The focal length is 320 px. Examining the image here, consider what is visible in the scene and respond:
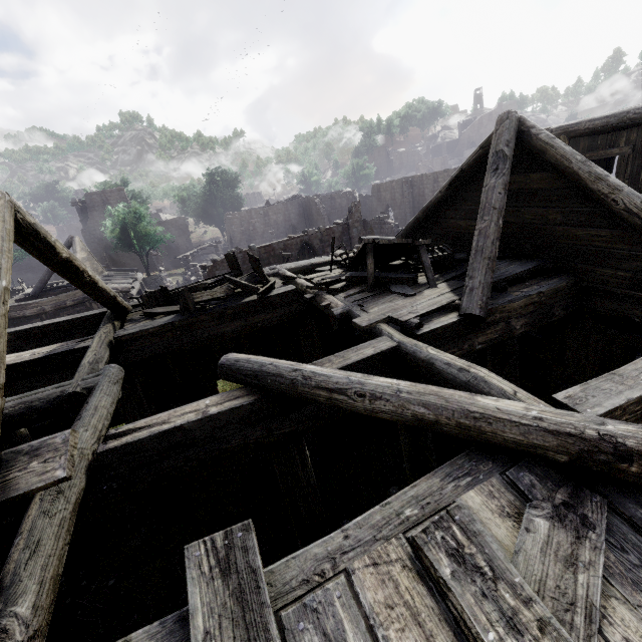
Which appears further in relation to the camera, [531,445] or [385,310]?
[385,310]

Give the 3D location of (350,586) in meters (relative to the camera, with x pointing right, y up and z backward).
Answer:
(0.20, -1.77, -2.15)

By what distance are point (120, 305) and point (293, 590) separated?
26.3ft

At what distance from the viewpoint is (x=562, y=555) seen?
7.09 feet

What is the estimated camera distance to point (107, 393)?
16.2 ft

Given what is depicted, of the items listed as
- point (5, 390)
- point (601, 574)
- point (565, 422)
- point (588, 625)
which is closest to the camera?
point (588, 625)

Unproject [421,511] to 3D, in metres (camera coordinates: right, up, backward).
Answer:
(0.81, -1.52, -2.56)

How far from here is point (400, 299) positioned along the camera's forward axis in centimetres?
636

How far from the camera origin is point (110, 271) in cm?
2934

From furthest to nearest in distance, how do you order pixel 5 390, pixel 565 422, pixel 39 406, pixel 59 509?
pixel 5 390 → pixel 39 406 → pixel 59 509 → pixel 565 422

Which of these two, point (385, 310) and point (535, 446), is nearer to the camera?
point (535, 446)

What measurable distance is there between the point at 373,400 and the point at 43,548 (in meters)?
3.15

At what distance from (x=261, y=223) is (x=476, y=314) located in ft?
129

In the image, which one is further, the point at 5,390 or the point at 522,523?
the point at 5,390

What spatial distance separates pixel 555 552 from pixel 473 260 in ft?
15.0

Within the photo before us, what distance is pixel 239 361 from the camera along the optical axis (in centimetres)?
462

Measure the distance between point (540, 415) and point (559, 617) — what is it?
1346 mm

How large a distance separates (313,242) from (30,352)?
19011 mm

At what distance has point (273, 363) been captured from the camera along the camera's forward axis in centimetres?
433

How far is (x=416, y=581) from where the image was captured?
2.15 metres

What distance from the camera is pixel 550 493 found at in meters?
2.55

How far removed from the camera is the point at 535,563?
84.0 inches

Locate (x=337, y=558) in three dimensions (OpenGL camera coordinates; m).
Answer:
(0.12, -1.74, -2.36)
